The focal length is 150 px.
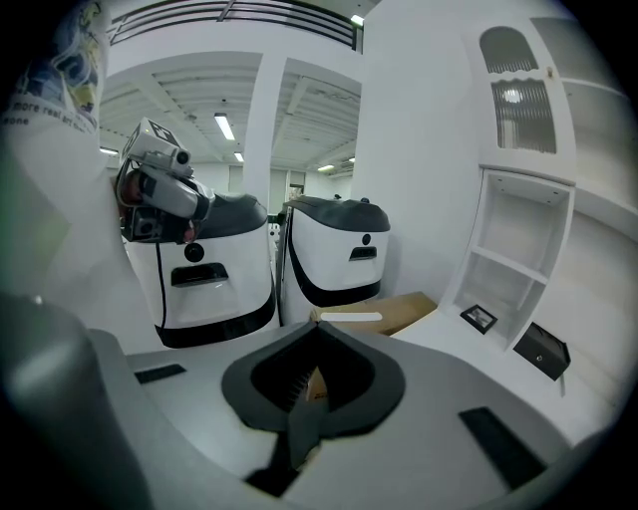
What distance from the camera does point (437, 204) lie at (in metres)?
0.63

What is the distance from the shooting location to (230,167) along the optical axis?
418.6 centimetres

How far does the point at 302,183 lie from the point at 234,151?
223.0cm

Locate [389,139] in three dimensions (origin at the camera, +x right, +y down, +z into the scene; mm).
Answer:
(493, -799, 858)

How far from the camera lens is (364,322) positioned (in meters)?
0.50

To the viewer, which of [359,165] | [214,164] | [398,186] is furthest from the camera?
[214,164]

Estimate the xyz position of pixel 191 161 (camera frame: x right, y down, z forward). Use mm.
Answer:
(-4091, -2934, 3516)

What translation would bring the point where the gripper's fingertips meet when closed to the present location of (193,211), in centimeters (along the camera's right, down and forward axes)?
(-11.6, -9.4, 1.3)

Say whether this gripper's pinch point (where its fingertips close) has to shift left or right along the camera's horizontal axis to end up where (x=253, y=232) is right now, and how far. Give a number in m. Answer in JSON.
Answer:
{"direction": "left", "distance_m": 0.196}

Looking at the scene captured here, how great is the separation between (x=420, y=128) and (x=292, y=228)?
94.4cm

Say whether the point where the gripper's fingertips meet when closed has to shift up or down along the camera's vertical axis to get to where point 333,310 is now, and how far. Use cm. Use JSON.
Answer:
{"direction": "down", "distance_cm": 16.0}

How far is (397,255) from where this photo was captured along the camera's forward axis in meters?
0.90

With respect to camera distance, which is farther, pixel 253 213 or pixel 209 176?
pixel 209 176

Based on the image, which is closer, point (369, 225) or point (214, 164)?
point (369, 225)

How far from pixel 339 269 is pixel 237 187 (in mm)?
5255

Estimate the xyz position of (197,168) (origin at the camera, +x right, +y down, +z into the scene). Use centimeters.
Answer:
(-391.9, -272.3, 369.1)

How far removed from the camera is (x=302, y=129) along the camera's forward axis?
2.66 metres

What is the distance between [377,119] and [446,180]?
81.7 centimetres

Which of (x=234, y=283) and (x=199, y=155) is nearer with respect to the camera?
(x=234, y=283)

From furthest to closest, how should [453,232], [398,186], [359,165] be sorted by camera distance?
1. [359,165]
2. [398,186]
3. [453,232]

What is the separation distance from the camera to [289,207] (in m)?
0.80

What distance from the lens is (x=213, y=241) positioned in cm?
36.2

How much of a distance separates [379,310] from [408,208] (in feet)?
2.04

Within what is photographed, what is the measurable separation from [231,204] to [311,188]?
4674 millimetres

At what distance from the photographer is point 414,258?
2.576 ft

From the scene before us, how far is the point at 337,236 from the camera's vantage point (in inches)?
24.21

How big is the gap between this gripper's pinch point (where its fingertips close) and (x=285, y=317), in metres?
0.91
